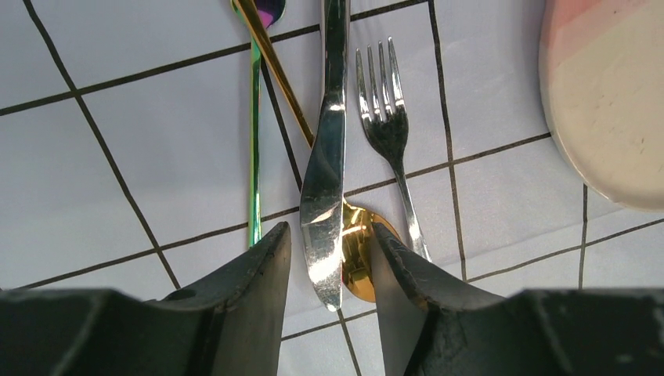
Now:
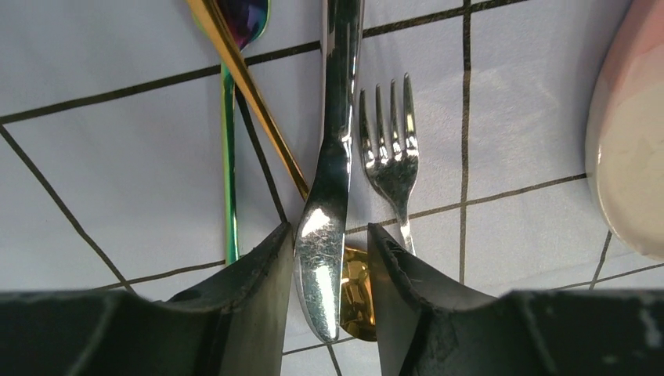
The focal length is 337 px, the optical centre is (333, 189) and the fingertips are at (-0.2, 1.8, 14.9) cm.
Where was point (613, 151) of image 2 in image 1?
[564, 106]
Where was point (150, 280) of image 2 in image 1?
[181, 245]
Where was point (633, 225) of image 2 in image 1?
[601, 177]
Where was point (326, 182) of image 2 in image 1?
[326, 138]
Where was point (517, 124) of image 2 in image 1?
[484, 88]
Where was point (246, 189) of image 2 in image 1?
[266, 149]
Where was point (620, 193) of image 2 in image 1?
[582, 145]
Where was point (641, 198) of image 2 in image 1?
[601, 151]
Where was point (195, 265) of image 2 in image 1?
[220, 229]
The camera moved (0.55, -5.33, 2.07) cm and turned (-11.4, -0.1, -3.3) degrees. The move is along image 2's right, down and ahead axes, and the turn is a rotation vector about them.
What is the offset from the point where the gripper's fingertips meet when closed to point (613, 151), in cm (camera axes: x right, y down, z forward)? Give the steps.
Same point in image 1: (564, 106)
Lens distortion: small
With the camera's turn undone = (564, 106) rotated by (11.4, 0.1, 3.3) degrees = (588, 45)
Shift in y = 45 − 151 = -106 px
Pixels from centre = 45 − 189 = -144 px
Depth = (focal length × move down − pixels from centre × move ahead) / shift = (337 × (-5.33) − (-144) × 2.07) / (-106) = (-1796.21 − (-298.08)) / (-106) = -1498.13 / (-106) = 14.1 cm
Right of the camera = (x − centre x) × depth / focal length = (613 − 333) × 14.1 / 337 = 11.7 cm
Down from the camera = (y − centre y) × depth / focal length = (151 − 189) × 14.1 / 337 = -1.6 cm
Offset = (right, down, depth) − fingertips = (11.7, -1.6, 14.1) − (-0.2, 1.8, 14.9) = (11.9, -3.4, -0.8) cm
Between the fingers? no
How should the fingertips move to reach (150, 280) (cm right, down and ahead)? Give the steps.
Same point in image 1: (181, 245)
Lens distortion: small
With the camera's turn undone = (181, 245) rotated by (11.4, 0.1, 3.3) degrees = (182, 169)
Shift in y = 169 − 280 = -111 px
Pixels from centre = 169 − 189 = -20 px
Depth = (focal length × move down − pixels from centre × move ahead) / shift = (337 × (-5.33) − (-20) × 2.07) / (-111) = (-1796.21 − (-41.4)) / (-111) = -1754.81 / (-111) = 15.8 cm
Right of the camera = (x − centre x) × depth / focal length = (150 − 333) × 15.8 / 337 = -8.6 cm
Down from the camera = (y − centre y) × depth / focal length = (280 − 189) × 15.8 / 337 = 4.3 cm
Offset = (right, down, depth) − fingertips = (-8.6, 4.3, 15.8) − (-0.2, 1.8, 14.9) = (-8.4, 2.5, 0.9) cm
Between the fingers? no
